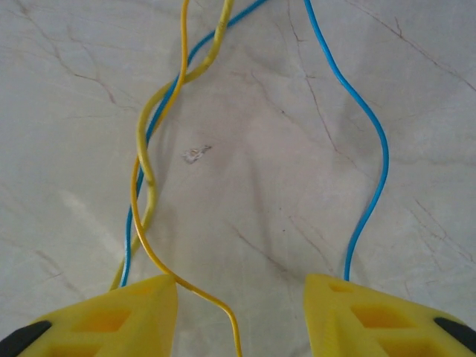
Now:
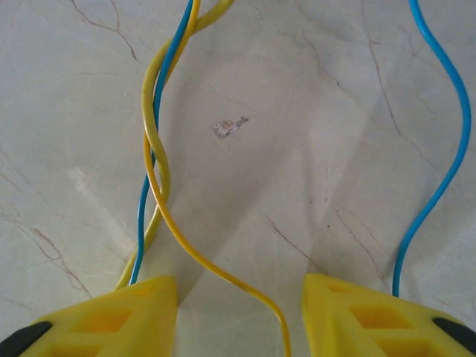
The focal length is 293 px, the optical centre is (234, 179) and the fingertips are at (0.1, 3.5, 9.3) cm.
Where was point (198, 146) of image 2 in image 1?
[171, 172]
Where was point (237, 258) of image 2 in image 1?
[210, 262]
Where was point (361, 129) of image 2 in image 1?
[305, 148]
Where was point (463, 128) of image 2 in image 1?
[382, 145]
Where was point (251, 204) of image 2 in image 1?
[219, 216]
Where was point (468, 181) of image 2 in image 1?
[394, 186]
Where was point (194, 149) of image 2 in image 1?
[168, 174]
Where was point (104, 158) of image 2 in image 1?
[93, 187]
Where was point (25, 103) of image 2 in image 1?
[22, 145]
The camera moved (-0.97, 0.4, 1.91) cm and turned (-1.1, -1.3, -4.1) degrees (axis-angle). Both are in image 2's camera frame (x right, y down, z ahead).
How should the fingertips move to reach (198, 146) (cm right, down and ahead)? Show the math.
Same point in image 1: (171, 172)
Lens distortion: small
Without the rotation = (171, 172) rotated by (1.1, 1.3, 4.1) degrees = (179, 162)
Shift in x = 179 - 198 = -19 px
Pixels from centre = 179 - 234 = -55 px
Depth = (focal length · move right - pixels from centre · move ahead) / shift = (293 · (-0.97) - (-55) · 1.91) / (-19) = (-284.21 - (-105.05)) / (-19) = -179.16 / (-19) = 9.4 cm
Right of the camera = (x - centre x) · depth / focal length = (198 - 234) · 9.4 / 293 = -1.2 cm
Down from the camera = (y - centre y) · depth / focal length = (146 - 179) · 9.4 / 293 = -1.1 cm
Offset = (right, down, depth) - fingertips = (-1.2, -1.1, 9.4) - (0.1, 3.5, 9.3) = (-1.3, -4.6, 0.1) cm
Would closing now pinch that exact spot? no
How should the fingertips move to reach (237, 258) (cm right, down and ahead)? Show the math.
Same point in image 1: (210, 262)
Lens distortion: small
Without the rotation = (210, 262) rotated by (1.1, 1.3, 4.1) degrees = (211, 254)
Shift in x = 211 - 237 = -26 px
Pixels from centre = 211 - 234 = -23 px
Depth = (focal length · move right - pixels from centre · move ahead) / shift = (293 · (-0.97) - (-23) · 1.91) / (-26) = (-284.21 - (-43.93)) / (-26) = -240.28 / (-26) = 9.2 cm
Right of the camera = (x - centre x) · depth / focal length = (237 - 234) · 9.2 / 293 = 0.1 cm
Down from the camera = (y - centre y) · depth / focal length = (258 - 179) · 9.2 / 293 = 2.5 cm
Offset = (right, down, depth) - fingertips = (0.1, 2.5, 9.2) - (0.1, 3.5, 9.3) = (0.0, -1.0, -0.1) cm
Would closing now pinch that exact spot? yes
